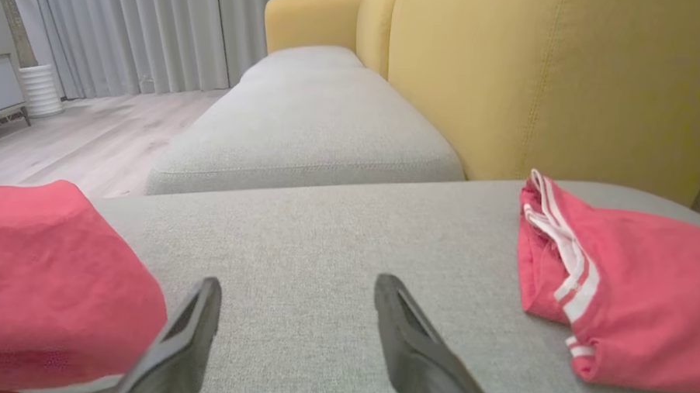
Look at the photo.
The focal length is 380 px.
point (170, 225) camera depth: 334 mm.
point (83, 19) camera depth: 3327 mm.
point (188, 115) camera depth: 2647 mm.
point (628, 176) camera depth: 603 mm.
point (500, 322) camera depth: 231 mm.
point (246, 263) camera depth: 275 mm.
